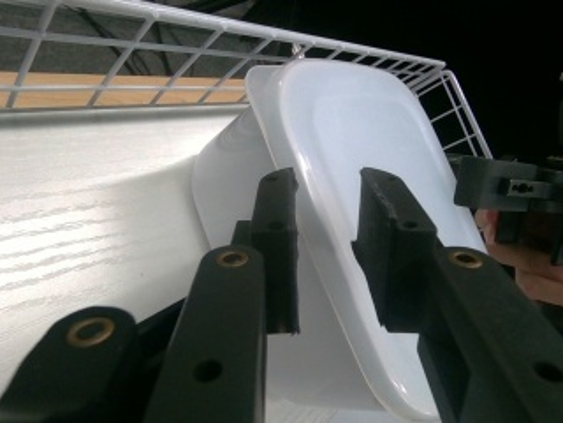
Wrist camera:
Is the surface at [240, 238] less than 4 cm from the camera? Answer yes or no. No
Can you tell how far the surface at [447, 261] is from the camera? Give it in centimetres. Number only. 6.9
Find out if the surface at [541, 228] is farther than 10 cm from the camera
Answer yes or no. Yes
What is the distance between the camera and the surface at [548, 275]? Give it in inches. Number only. 9.0
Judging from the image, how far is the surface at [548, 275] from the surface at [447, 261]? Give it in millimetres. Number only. 212
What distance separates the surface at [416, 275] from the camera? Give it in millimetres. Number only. 78
